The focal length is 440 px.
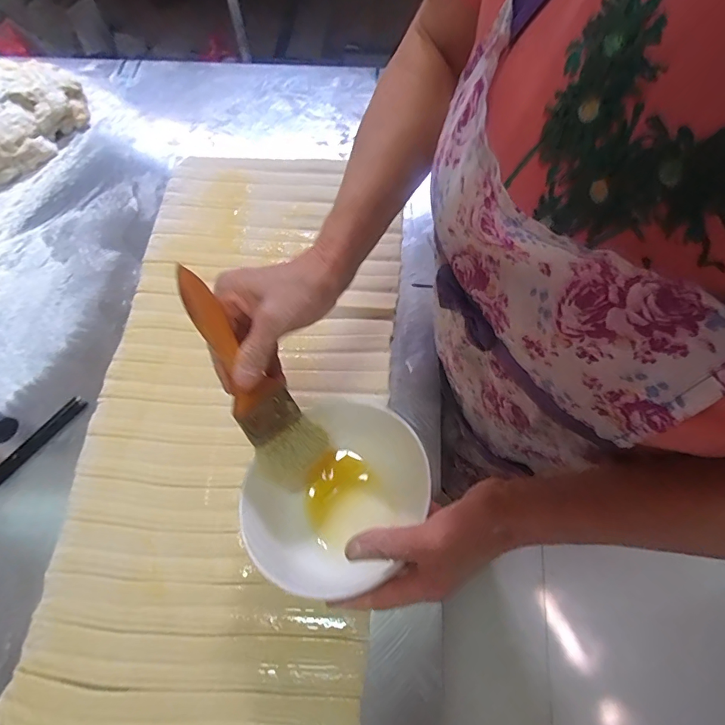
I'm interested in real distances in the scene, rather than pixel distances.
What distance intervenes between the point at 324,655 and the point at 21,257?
0.62m

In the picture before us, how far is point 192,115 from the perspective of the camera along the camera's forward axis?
0.71 meters

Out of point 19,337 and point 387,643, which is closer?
point 387,643

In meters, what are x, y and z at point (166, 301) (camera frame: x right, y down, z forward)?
(-0.247, -0.076, 0.558)

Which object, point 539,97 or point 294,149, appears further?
point 294,149

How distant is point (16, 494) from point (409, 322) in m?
0.47

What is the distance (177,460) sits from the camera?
484 millimetres

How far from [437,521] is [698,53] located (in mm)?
257

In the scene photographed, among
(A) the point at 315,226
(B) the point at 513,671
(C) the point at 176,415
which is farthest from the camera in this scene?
(B) the point at 513,671

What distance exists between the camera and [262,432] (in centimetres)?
34.4

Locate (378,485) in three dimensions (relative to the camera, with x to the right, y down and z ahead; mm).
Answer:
(14, 109, 392)

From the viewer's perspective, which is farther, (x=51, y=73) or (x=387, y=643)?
(x=51, y=73)

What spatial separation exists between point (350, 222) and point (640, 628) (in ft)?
4.33

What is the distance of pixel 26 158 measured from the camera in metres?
0.65

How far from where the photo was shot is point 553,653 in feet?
3.70

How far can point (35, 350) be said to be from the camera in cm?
54.4

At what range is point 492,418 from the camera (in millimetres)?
403

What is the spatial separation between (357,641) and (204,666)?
14.5 centimetres

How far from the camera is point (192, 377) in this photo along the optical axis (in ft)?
1.70

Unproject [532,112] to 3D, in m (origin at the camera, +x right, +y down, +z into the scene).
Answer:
(0.079, -0.116, 0.207)

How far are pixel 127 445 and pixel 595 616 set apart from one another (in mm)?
1190

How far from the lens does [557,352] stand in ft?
0.74

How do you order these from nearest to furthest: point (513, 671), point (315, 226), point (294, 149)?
1. point (315, 226)
2. point (294, 149)
3. point (513, 671)
